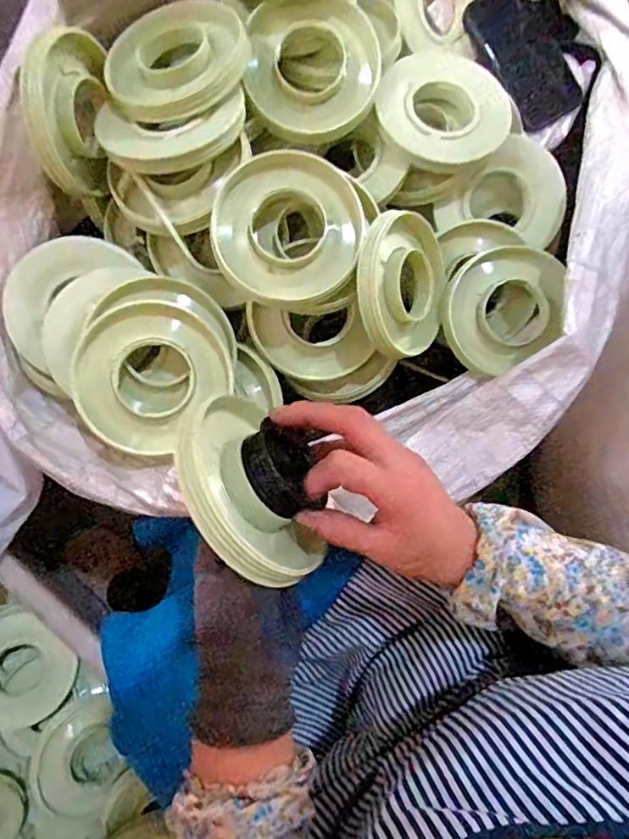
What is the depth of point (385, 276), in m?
0.489
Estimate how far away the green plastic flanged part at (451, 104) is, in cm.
53.2
